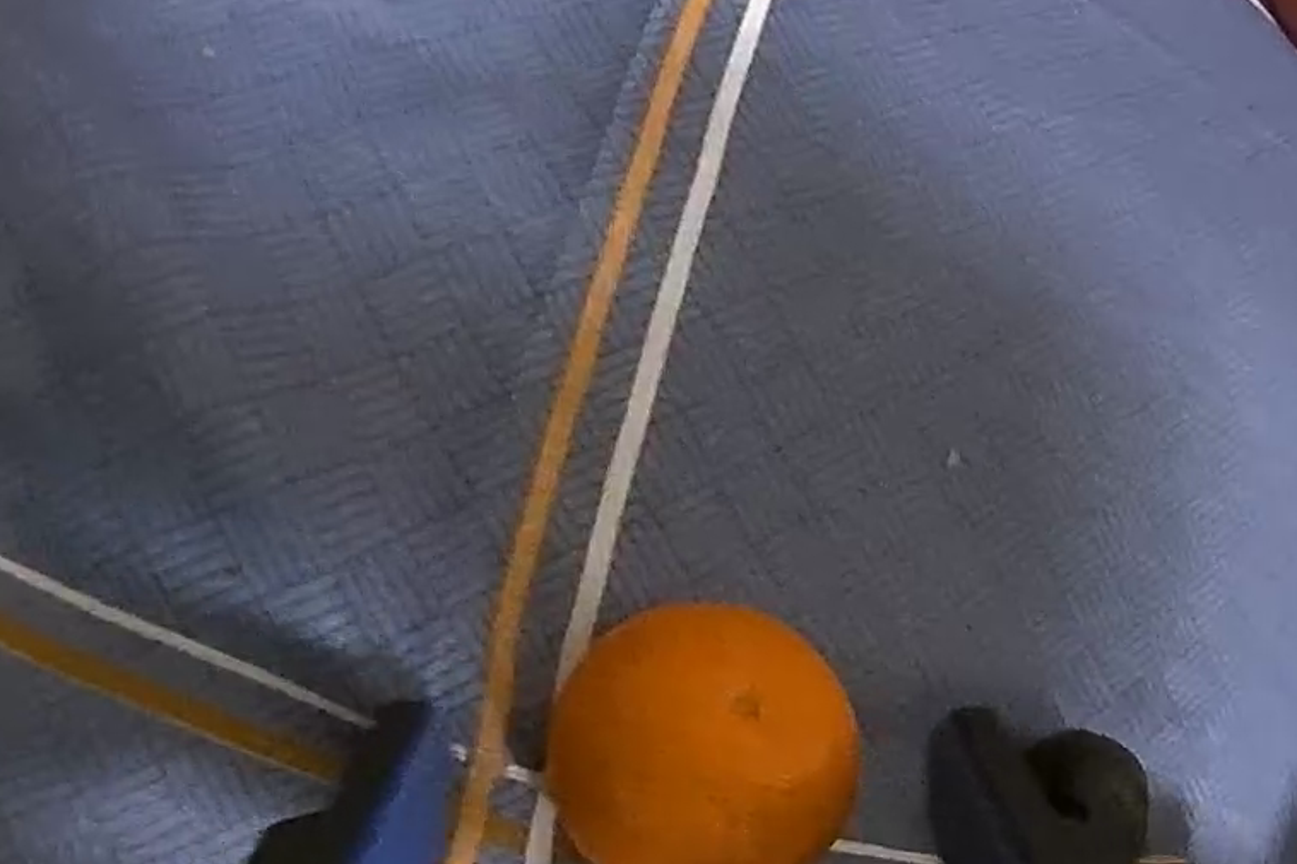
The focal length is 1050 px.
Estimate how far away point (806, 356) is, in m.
0.155
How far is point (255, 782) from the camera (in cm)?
11.4
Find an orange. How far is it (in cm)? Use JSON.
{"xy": [697, 727], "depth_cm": 10.9}
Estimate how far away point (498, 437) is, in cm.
13.5
